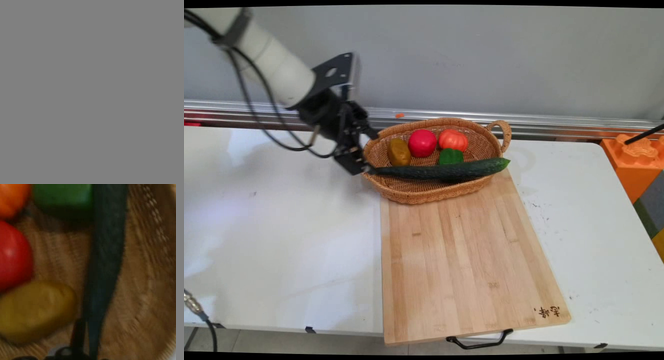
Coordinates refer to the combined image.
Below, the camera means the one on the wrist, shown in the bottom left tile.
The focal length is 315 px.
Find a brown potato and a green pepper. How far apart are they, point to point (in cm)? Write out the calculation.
Brown potato: at (35, 311), depth ≈ 32.9 cm
Green pepper: at (63, 186), depth ≈ 33.5 cm
Gap in the image plane ≈ 13.5 cm
Depth gap = 33.5 - 32.9 = 0.6 cm
Distance = sqrt(gap in the image plane^2 + depth gap^2) = sqrt(13.5^2 + 0.6^2) = 13.5 cm
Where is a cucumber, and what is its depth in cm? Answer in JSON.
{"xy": [106, 251], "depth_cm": 31.7}
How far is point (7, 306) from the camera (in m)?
0.338
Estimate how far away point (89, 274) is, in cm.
33.1
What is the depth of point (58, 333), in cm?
36.5
